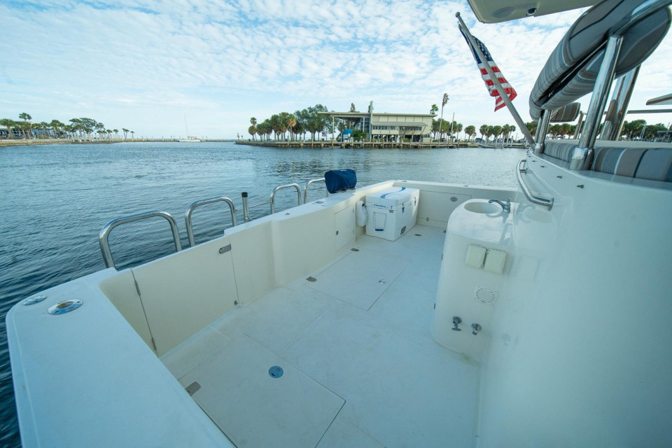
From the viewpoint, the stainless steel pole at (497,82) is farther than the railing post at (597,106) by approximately 1.10 m.
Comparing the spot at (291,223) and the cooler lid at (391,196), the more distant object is the cooler lid at (391,196).
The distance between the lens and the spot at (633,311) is 0.88 m.
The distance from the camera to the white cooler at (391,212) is 3.57 m.
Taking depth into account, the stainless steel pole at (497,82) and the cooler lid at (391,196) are 1.66 m apart.
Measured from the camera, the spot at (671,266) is 0.84 m away.
